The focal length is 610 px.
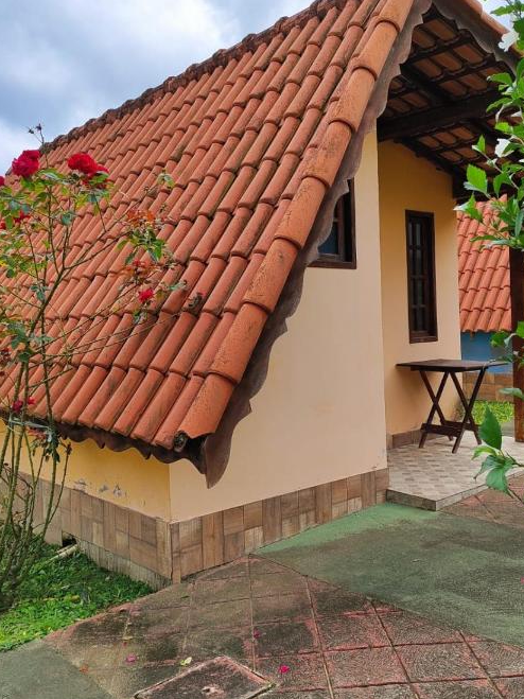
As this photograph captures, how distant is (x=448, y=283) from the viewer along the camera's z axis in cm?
874

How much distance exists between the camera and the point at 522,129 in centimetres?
201

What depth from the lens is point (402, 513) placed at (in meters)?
5.27

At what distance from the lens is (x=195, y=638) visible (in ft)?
11.0

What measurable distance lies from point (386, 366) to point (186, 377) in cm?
456

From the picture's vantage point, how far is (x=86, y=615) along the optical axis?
3.83 metres

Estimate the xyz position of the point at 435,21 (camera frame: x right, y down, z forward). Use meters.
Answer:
(1.52, -2.87, 5.16)

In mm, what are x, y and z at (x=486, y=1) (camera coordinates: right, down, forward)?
(753, -1168, 1967)

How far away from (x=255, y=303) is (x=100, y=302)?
5.67 feet

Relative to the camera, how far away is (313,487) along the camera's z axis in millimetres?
5016

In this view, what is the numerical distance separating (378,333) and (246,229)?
6.87 ft

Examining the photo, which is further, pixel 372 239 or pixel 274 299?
pixel 372 239

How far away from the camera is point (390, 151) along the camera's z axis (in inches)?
312

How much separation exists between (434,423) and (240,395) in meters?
5.51

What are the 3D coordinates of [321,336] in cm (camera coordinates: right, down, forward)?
(50, -11, 508)

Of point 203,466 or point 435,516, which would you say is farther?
point 435,516

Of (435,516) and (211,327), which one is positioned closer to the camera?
(211,327)

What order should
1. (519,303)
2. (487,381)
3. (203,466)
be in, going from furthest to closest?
(487,381)
(519,303)
(203,466)

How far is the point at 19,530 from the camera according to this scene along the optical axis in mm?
4141

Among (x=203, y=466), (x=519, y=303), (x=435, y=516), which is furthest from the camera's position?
(x=519, y=303)

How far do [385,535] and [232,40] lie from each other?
5.35 metres

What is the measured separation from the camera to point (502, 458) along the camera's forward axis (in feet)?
5.23

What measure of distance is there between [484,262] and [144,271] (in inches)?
397
